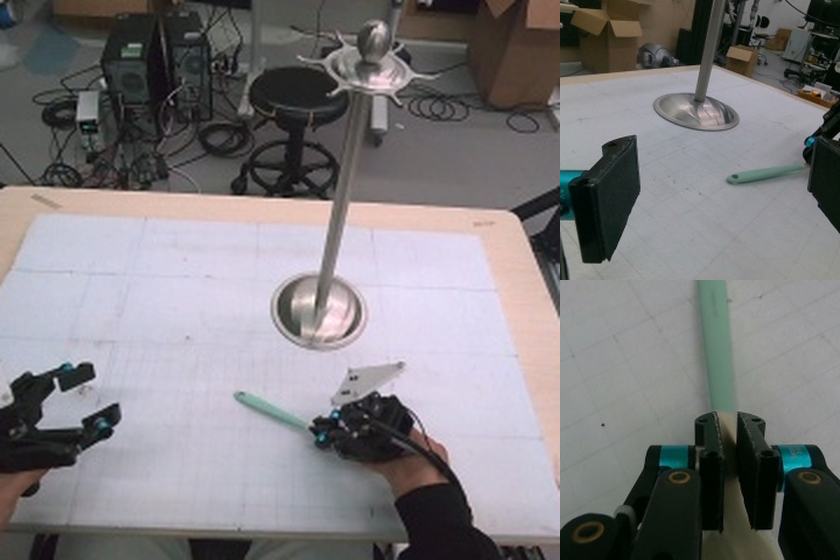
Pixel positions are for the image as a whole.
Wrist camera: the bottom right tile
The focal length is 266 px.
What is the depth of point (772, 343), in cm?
13.7
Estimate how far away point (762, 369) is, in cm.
13.2
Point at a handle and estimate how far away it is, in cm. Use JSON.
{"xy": [717, 340], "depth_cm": 13.9}
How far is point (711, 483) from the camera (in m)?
0.074
